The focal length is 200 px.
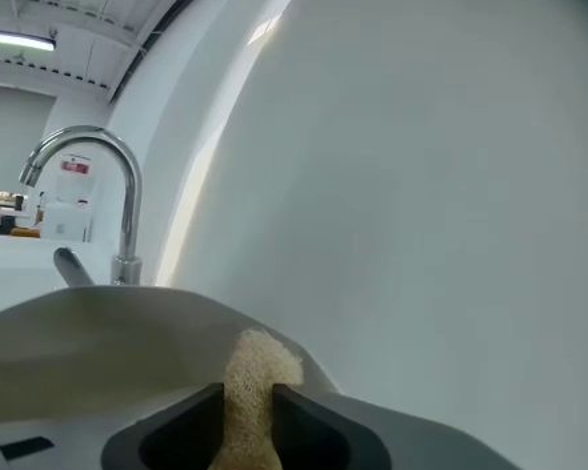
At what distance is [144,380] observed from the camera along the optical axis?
4.71 inches

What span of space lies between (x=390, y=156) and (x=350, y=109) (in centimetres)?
12.1

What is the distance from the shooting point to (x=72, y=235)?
2.582 ft

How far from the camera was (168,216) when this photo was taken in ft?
1.59

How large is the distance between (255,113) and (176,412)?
56.0 cm

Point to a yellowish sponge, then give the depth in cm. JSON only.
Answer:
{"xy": [256, 374], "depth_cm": 9.6}

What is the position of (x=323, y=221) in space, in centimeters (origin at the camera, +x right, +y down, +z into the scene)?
(4.5, -2.1, 32.0)

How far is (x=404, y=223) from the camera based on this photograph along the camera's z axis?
10.36 inches

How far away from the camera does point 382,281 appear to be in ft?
0.84

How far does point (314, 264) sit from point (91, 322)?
0.951 feet

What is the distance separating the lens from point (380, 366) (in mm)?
223

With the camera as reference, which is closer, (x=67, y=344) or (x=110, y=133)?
(x=67, y=344)

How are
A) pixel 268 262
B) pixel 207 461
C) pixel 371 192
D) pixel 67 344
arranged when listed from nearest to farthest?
1. pixel 207 461
2. pixel 67 344
3. pixel 371 192
4. pixel 268 262

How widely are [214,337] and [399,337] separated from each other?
0.727 ft

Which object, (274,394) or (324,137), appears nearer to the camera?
(274,394)

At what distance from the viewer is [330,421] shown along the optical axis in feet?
0.18

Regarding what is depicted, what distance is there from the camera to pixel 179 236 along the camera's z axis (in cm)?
50.7

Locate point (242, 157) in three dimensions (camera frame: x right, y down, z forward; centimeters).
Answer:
(-11.3, -18.1, 45.6)
